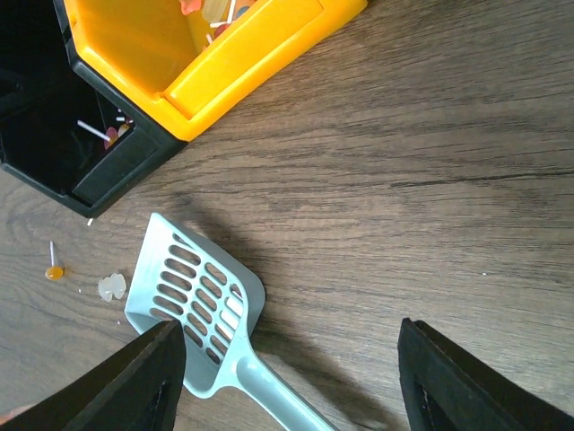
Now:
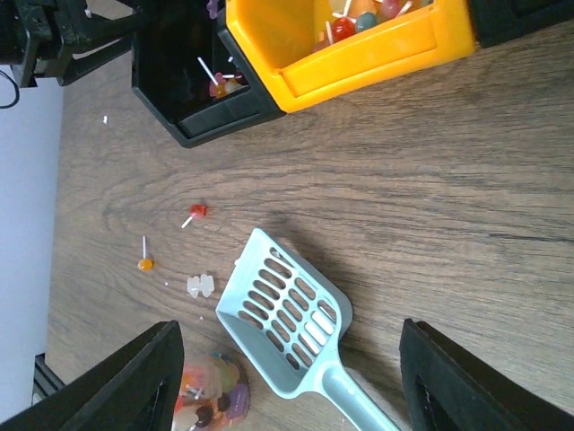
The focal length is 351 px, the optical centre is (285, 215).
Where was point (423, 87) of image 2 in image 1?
hidden
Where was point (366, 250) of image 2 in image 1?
[271, 221]
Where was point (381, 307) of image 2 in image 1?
[293, 282]
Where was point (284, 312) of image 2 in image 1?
[198, 302]
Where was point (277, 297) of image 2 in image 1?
[189, 287]
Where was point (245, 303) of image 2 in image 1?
[156, 299]
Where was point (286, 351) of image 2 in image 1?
[205, 346]
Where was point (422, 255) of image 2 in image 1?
[327, 218]
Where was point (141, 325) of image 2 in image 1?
[60, 341]
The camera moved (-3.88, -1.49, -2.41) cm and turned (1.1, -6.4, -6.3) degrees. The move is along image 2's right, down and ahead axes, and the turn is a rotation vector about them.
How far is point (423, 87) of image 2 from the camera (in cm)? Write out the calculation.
In image 1: hidden, so can't triangulate
Depth by eye ≈ 21.0 cm
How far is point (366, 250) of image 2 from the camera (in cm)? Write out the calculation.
In image 1: (271, 221)
Lens distortion: small
Without the rotation = (271, 221) rotated by (-1.1, 6.4, 6.3) degrees = (309, 228)
Disparity in x = 309 − 366 = -57 px
Pixels from centre = 309 − 285 = 24 px
Depth = (focal length × move right − pixels from centre × move ahead) / disparity = (351 × (-3.88) − 24 × (-2.41)) / (-57) = (-1361.88 − (-57.84)) / (-57) = -1304.04 / (-57) = 22.9 cm
